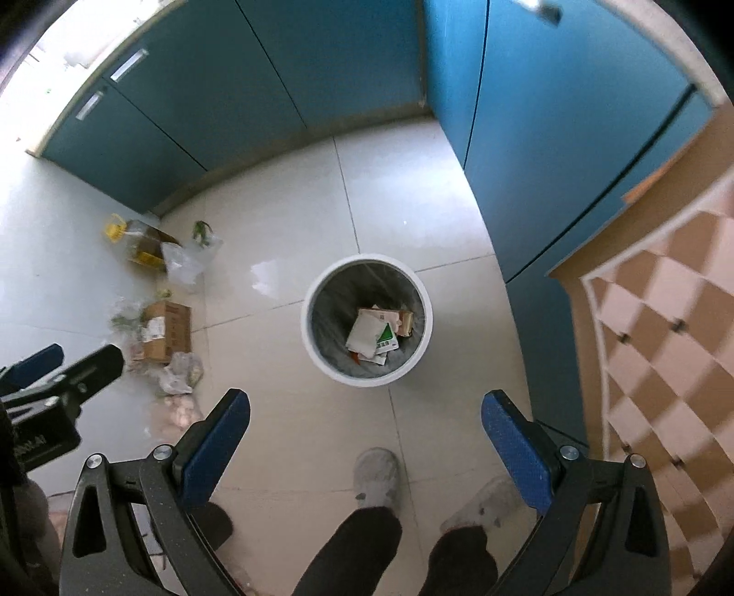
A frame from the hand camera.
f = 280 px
- the camera and the surface at (466, 144) more than 2000 mm apart? True or false?
- False
- I want to know how far the surface at (319, 204) is from the camera. (in millimeters)
- 873 mm
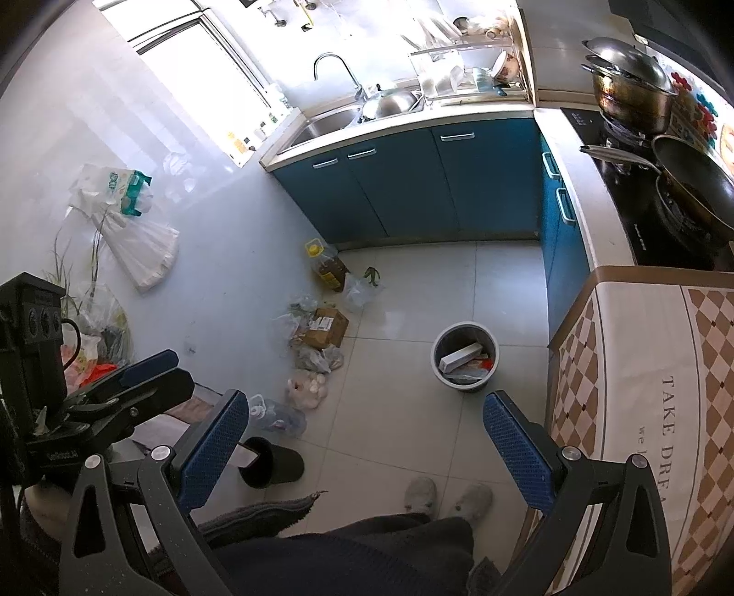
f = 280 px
- the camera and the surface at (412, 325) more than 3000 mm apart? True or false?
- False
- I want to know how far the surface at (583, 206) is from the camera. (in millimeters)
- 473 mm
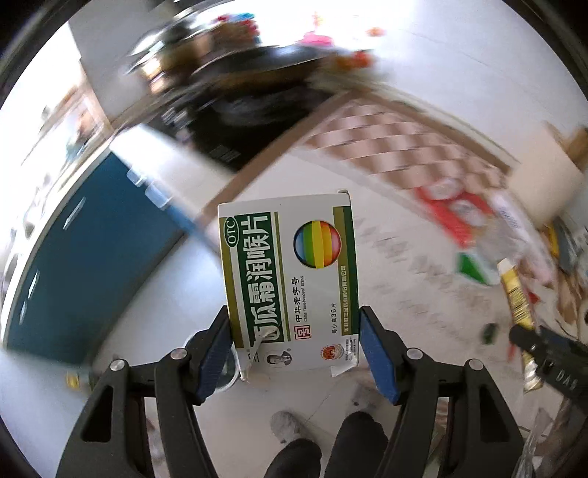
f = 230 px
- the camera and the surface at (300, 163) more than 160 mm apart? True or false?
- True
- I want to know how far the surface at (382, 269) is from the camera. (in millimeters)
- 295 mm
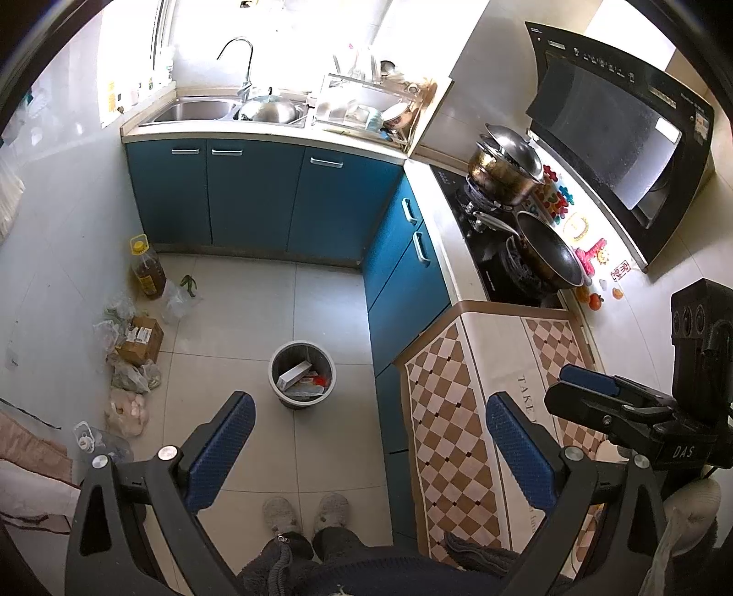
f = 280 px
- the camera and the surface at (330, 410) more than 900 mm apart? True or false?
- True
- I want to know how far the surface at (391, 341) is from the camera. (in millimeters)
- 1087 mm
